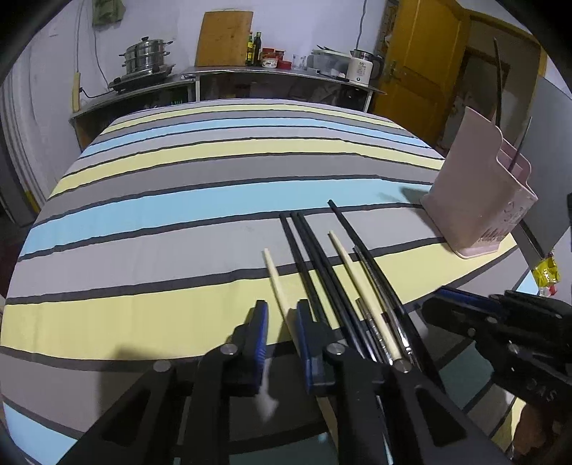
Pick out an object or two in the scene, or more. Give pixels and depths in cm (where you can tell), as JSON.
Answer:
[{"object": "kettle", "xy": [361, 66]}, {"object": "steamer pot", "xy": [147, 57]}, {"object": "pink utensil holder", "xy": [483, 200]}, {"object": "cutting board", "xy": [223, 38]}, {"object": "striped tablecloth", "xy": [179, 215], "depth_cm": 16.8}, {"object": "yellow door", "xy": [422, 61]}]

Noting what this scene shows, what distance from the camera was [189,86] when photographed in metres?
0.784

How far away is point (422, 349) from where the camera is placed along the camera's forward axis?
12.0cm

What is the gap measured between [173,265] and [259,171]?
133 mm

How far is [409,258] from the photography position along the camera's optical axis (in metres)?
0.170

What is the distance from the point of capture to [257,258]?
5.99 inches

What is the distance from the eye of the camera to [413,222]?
0.670ft

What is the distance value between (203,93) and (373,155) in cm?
124.8

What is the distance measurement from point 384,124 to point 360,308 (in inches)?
21.05

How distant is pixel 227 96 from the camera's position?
3.722ft

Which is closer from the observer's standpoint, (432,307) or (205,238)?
(432,307)

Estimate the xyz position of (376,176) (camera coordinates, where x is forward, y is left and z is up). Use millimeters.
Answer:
(250, -119, 93)

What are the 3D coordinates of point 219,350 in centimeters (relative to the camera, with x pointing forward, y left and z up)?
(7.7, 2.5, -3.9)

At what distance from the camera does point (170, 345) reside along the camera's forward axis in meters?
0.106

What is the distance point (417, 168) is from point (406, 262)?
0.773 ft

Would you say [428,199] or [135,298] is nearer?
[135,298]

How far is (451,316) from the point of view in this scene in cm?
9.8

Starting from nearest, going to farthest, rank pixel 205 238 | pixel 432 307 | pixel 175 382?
pixel 175 382, pixel 432 307, pixel 205 238
